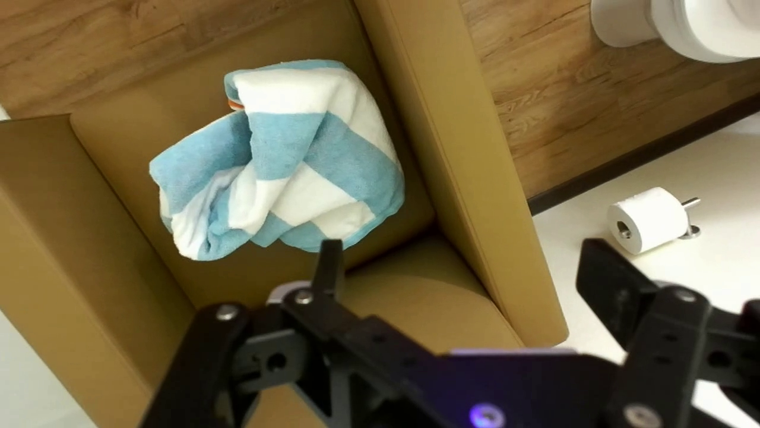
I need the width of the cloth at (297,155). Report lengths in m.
I'd put it at 0.389 m.
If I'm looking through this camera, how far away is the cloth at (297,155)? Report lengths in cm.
66.0 cm, roughly.
